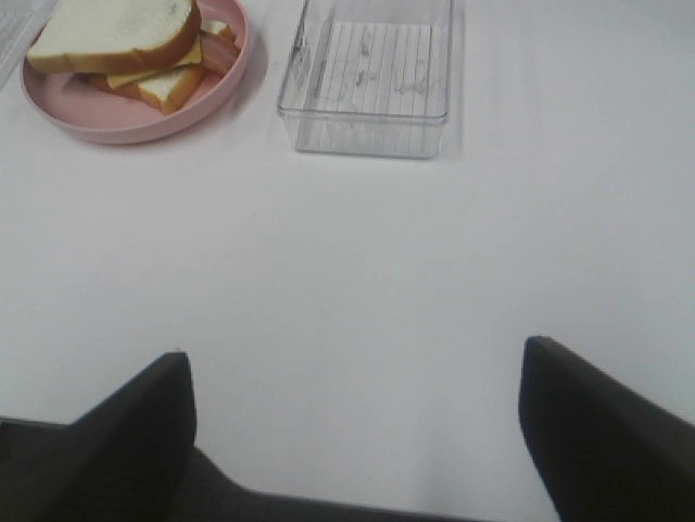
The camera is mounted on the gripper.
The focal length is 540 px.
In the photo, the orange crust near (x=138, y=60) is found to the left of the gripper.
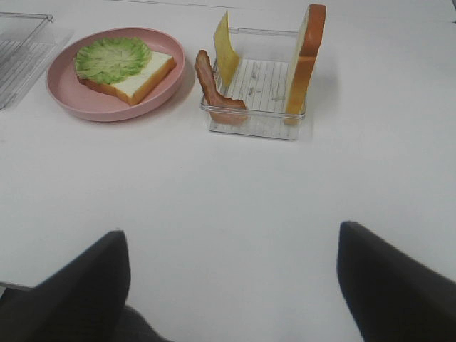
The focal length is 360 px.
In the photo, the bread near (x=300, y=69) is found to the right of the gripper.
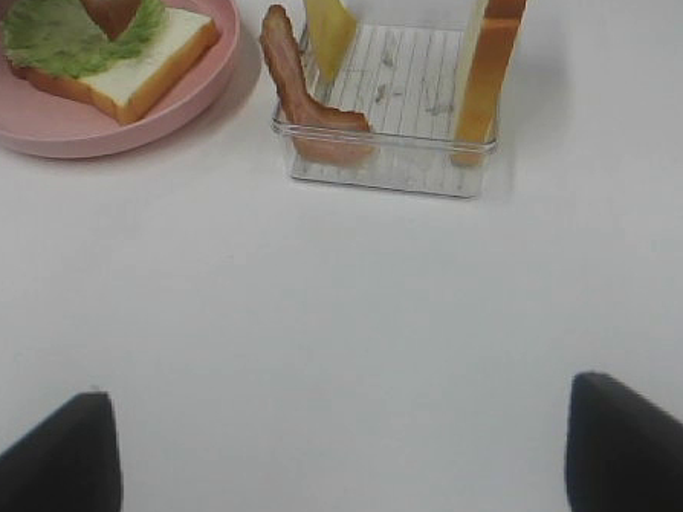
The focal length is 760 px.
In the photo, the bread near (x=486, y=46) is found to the right of the gripper.
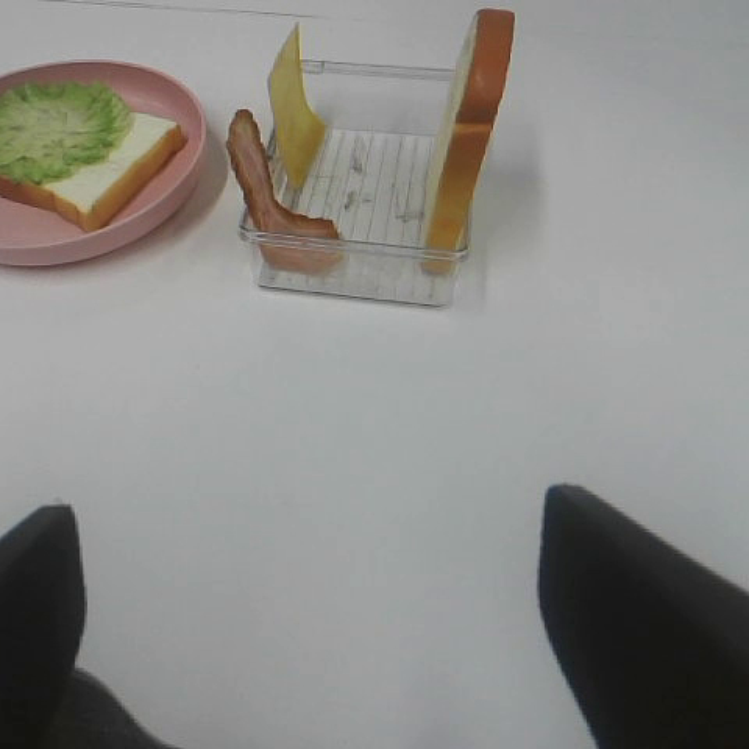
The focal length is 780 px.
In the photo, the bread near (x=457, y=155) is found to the right of the gripper.
